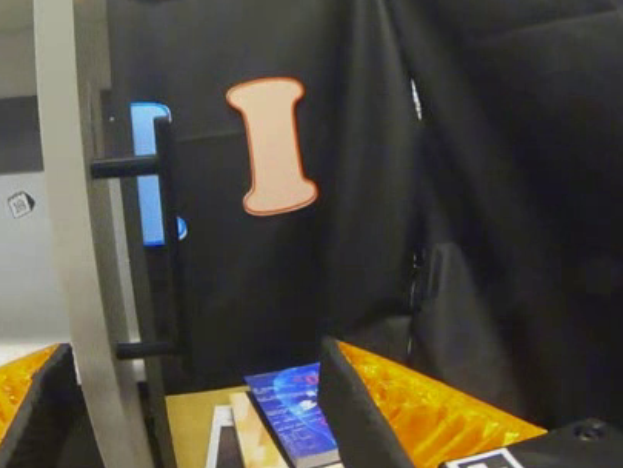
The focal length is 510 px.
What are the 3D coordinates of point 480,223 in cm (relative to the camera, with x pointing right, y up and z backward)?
(33.7, 1.0, -93.9)

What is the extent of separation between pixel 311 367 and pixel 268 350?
0.269 metres

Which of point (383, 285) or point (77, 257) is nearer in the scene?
point (77, 257)

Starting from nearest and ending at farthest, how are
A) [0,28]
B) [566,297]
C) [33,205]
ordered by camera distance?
[0,28], [33,205], [566,297]

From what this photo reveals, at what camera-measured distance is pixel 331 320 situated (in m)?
1.154

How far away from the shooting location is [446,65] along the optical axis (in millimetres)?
904

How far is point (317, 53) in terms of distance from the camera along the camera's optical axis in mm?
1012

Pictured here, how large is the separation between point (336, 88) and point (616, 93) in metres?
0.634

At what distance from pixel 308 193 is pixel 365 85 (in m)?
0.304

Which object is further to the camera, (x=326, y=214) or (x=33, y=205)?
(x=326, y=214)

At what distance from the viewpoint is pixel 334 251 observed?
44.23 inches

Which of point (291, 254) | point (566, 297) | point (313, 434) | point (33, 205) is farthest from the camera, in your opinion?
point (291, 254)

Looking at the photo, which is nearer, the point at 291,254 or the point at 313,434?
the point at 313,434

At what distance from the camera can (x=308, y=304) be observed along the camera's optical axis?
3.667 feet

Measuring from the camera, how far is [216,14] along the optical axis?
0.905 m

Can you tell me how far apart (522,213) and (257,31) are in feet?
2.211

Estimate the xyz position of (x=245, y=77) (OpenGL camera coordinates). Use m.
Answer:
(-0.130, 0.362, -0.953)

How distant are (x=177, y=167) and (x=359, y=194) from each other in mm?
411

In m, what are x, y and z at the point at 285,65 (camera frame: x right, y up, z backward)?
(-0.047, 0.402, -0.985)

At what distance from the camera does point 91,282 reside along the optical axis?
0.159 metres

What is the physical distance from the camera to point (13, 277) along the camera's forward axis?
564 mm

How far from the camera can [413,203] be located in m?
1.080

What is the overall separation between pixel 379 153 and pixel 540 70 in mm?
455
